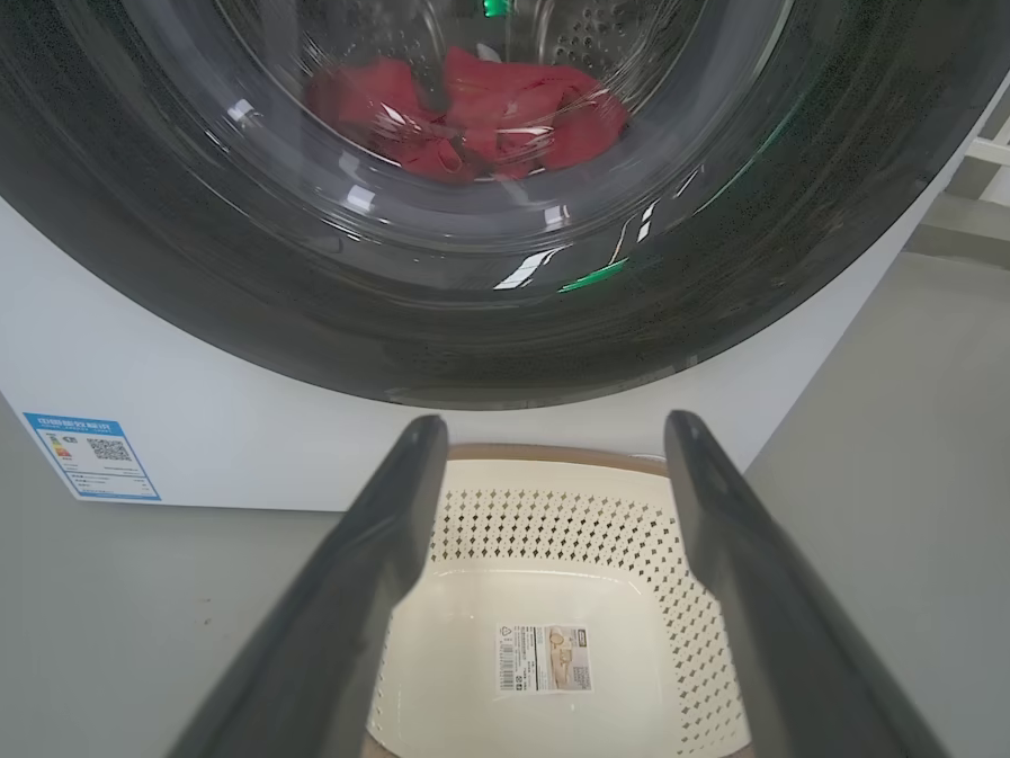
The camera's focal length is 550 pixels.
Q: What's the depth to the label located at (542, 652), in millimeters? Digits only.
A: 493
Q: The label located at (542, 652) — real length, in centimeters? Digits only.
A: 8.4
